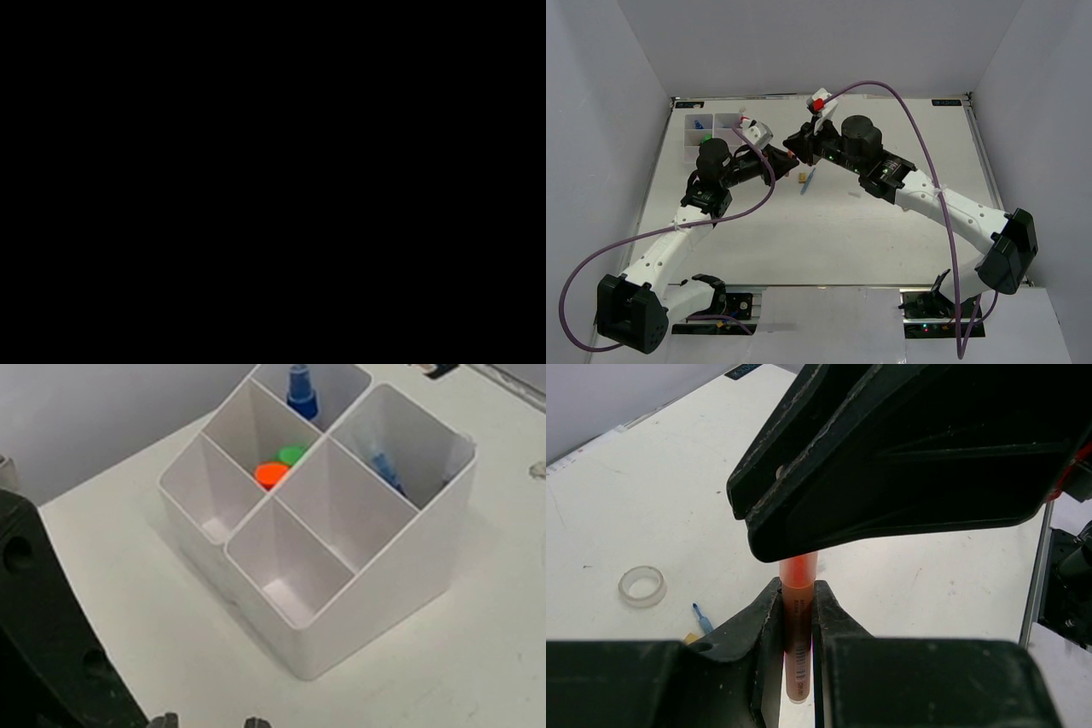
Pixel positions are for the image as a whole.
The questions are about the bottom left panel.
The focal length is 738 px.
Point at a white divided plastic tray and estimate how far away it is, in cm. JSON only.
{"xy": [392, 571], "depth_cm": 48.6}
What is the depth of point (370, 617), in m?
0.51
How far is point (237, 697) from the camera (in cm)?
52.2
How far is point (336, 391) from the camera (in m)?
0.53
